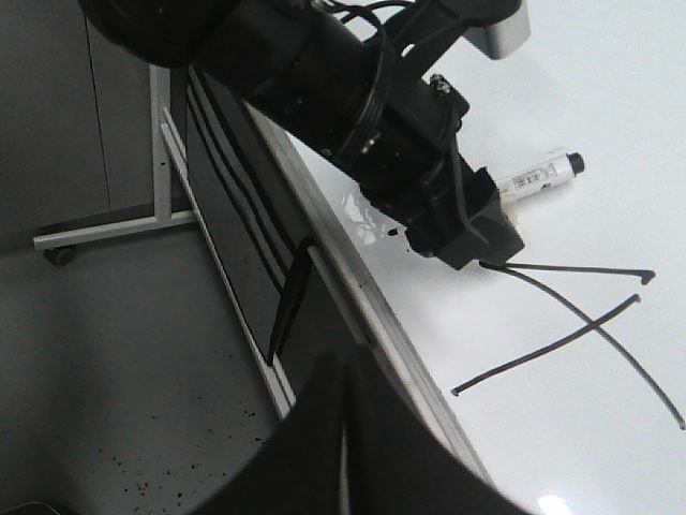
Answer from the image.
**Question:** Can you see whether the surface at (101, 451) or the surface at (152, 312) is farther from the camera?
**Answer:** The surface at (152, 312)

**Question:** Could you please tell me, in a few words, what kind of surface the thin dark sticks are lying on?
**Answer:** A white tabletop

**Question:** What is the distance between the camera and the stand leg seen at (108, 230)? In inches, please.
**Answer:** 51.4 inches

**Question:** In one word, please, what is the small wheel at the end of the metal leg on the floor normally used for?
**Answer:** Rolling

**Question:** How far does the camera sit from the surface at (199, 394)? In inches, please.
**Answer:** 47.1 inches

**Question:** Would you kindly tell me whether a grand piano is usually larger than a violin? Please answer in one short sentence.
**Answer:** Yes, a grand piano is much larger than a violin.

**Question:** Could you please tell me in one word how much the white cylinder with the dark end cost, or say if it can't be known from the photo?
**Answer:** Unknown

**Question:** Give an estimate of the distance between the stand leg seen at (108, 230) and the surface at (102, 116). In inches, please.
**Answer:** 14.6 inches

